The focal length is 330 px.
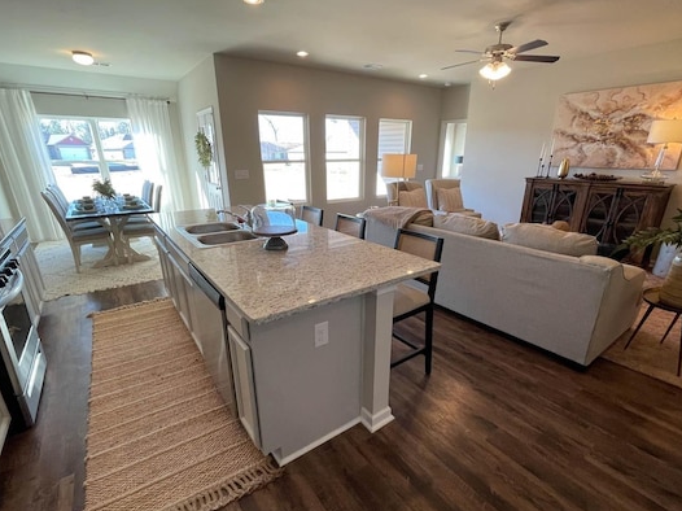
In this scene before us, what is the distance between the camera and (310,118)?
17.1ft

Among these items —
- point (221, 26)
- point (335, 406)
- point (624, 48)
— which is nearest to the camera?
point (335, 406)

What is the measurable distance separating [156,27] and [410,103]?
4438mm

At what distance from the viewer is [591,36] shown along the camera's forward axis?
3746 mm

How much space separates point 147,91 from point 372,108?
3.87 m

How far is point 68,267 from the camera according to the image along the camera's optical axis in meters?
4.23

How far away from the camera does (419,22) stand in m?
3.32

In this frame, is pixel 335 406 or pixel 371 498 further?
pixel 335 406

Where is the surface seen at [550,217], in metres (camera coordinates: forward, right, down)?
(4.84, 3.08, -0.55)

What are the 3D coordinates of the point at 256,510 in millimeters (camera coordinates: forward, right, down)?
(1353, -362, 1089)

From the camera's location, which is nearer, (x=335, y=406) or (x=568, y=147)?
(x=335, y=406)

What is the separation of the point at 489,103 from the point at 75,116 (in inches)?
268

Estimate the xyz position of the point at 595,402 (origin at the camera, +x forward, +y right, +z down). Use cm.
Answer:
(192, 152, 88)

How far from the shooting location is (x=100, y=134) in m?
5.62

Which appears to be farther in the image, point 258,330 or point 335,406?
point 335,406

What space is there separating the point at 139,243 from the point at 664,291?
6436 mm

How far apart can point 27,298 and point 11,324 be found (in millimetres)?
907

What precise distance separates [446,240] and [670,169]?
137 inches

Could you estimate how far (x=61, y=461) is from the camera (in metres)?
1.59

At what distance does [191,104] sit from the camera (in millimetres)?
5363

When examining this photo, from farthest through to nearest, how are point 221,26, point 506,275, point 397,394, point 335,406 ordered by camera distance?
1. point 221,26
2. point 506,275
3. point 397,394
4. point 335,406

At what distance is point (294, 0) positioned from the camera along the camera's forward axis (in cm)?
284

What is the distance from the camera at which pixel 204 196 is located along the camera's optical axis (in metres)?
5.81
